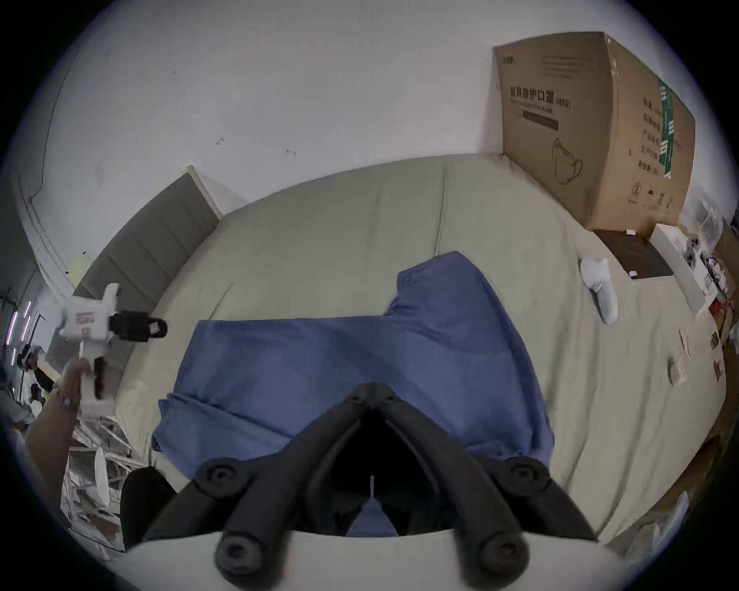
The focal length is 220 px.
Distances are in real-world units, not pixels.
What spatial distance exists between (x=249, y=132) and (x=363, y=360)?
1082 mm

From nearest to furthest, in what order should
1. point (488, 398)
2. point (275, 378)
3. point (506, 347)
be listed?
point (488, 398) → point (506, 347) → point (275, 378)

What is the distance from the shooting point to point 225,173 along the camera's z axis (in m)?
0.866

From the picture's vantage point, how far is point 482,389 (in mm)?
216

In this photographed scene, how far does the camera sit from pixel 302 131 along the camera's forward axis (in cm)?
73.3

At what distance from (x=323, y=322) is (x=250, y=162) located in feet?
3.250

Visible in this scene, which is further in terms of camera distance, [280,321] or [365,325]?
[280,321]

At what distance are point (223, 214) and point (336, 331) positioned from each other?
1235 mm

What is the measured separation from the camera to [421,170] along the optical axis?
2.211 feet

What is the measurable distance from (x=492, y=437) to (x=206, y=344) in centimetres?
52.8

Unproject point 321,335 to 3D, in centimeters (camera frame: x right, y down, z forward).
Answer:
(-7.2, 6.0, 32.3)

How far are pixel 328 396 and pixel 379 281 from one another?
207 mm

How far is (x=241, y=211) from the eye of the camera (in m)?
0.955

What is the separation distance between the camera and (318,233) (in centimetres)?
53.8

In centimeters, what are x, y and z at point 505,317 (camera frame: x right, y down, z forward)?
(19.0, 3.0, 26.6)

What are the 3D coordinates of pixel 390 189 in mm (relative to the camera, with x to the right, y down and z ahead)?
(63, -323, 612)

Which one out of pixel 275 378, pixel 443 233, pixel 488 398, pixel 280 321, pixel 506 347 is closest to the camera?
pixel 488 398

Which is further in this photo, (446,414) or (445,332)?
(445,332)

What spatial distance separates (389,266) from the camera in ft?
1.293

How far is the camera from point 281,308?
0.396 metres

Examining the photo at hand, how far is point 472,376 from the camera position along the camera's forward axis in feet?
0.755

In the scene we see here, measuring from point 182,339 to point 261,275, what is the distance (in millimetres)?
288

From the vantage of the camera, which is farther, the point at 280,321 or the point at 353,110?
the point at 353,110
